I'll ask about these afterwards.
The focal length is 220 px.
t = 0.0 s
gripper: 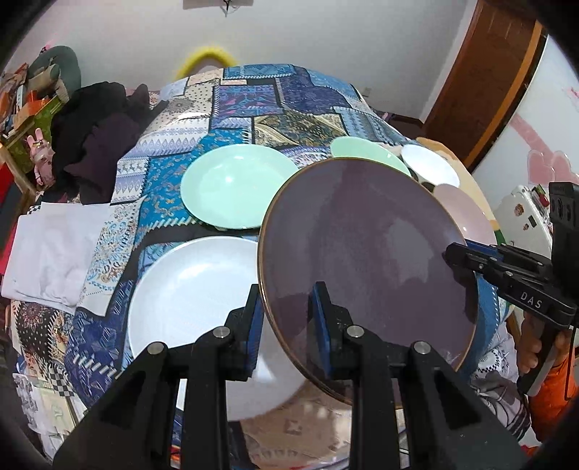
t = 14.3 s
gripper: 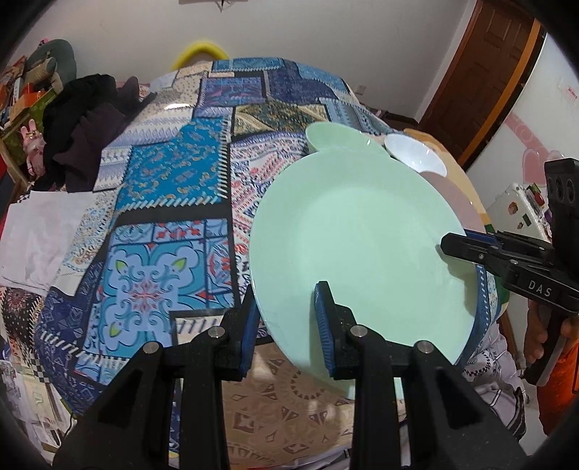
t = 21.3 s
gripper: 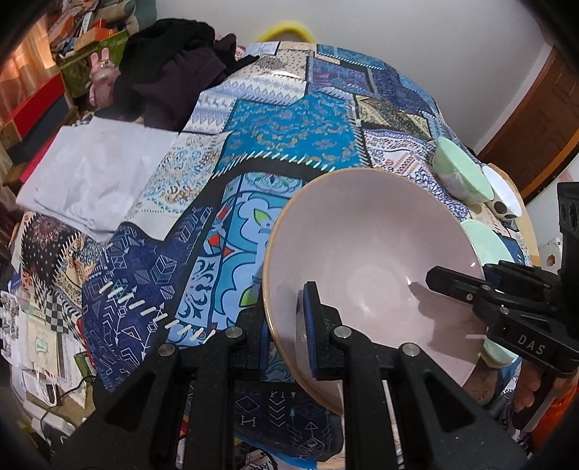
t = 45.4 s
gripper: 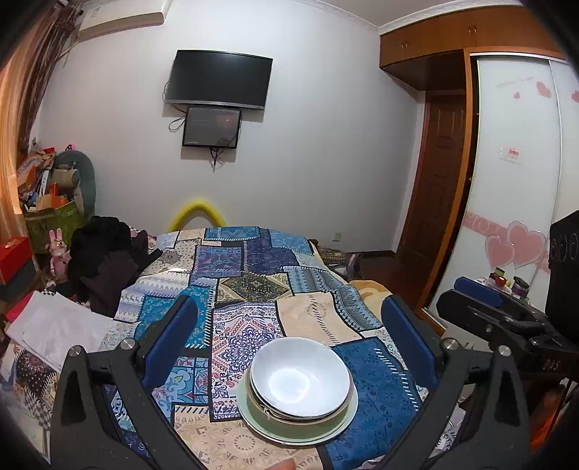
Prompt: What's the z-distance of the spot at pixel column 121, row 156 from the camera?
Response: around 122.5 cm

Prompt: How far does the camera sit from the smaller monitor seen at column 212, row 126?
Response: around 134.5 cm

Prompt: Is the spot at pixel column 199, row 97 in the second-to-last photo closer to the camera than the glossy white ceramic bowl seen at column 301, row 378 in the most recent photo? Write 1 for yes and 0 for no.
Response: 0

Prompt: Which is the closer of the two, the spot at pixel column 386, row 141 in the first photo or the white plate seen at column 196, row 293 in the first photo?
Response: the white plate seen at column 196, row 293 in the first photo

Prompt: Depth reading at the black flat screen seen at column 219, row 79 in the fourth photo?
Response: around 122.8 cm

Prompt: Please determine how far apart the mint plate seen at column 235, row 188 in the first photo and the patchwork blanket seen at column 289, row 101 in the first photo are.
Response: around 40.3 cm

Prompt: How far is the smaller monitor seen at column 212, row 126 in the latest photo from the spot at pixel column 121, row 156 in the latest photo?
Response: around 74.6 cm

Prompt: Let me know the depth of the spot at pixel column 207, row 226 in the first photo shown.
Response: around 27.8 cm

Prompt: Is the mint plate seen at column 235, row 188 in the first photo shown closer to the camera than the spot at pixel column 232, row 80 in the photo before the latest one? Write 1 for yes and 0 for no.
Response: 1

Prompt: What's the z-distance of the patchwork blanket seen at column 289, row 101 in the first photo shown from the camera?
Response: around 56.7 cm

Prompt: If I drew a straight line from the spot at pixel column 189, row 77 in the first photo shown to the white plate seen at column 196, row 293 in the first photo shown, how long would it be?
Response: around 80.9 cm

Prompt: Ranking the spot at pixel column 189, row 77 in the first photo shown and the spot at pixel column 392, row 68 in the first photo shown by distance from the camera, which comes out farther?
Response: the spot at pixel column 392, row 68 in the first photo shown

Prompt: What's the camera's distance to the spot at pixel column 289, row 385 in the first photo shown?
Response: around 16.6 cm

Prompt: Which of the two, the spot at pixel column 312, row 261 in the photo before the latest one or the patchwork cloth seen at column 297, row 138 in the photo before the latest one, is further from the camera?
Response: the patchwork cloth seen at column 297, row 138 in the photo before the latest one

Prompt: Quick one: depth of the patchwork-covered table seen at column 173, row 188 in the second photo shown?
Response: around 28.1 cm

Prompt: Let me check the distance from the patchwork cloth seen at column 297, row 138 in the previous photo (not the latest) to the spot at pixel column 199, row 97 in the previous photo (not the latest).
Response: around 27.3 cm

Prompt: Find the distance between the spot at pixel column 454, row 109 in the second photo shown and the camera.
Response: around 140.2 cm

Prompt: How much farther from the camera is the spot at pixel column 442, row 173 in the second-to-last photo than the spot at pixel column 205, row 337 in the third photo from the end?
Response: 20.7 cm

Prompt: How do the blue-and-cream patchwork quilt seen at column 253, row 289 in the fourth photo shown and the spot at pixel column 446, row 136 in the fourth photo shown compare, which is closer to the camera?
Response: the blue-and-cream patchwork quilt seen at column 253, row 289 in the fourth photo shown

